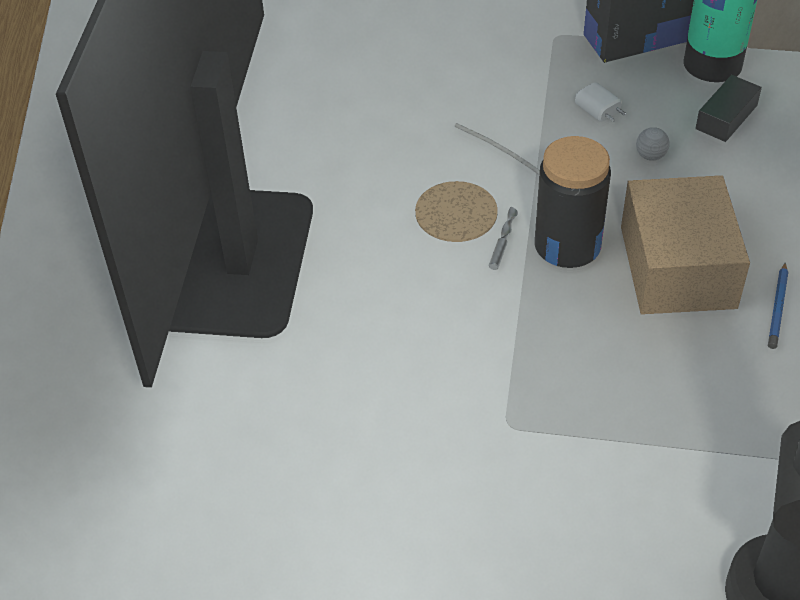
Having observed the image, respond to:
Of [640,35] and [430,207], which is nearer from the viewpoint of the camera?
[430,207]

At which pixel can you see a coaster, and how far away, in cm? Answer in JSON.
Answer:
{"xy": [456, 211], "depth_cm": 149.8}

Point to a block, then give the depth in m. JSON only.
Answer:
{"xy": [728, 108], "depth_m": 1.562}

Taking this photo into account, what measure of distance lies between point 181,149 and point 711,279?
22.38 inches

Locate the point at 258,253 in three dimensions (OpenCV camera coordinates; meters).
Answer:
(-0.162, -0.053, 1.455)

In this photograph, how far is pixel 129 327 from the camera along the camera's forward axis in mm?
1112

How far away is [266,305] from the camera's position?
1.403 metres

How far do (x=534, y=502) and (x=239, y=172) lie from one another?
0.462m

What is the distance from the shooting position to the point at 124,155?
3.453 ft

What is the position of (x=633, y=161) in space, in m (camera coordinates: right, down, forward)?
(0.284, -0.168, 1.549)

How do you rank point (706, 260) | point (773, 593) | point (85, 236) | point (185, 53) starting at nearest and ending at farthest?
point (773, 593), point (185, 53), point (706, 260), point (85, 236)

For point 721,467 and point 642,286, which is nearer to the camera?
point 721,467

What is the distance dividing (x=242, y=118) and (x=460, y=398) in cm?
52.0

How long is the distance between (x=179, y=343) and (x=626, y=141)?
1.979ft

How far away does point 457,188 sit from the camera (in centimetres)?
152.4

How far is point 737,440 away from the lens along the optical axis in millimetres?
1279

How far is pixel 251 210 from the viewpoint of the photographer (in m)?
1.424

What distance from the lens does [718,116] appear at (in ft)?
5.093

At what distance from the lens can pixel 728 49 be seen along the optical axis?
1602 mm
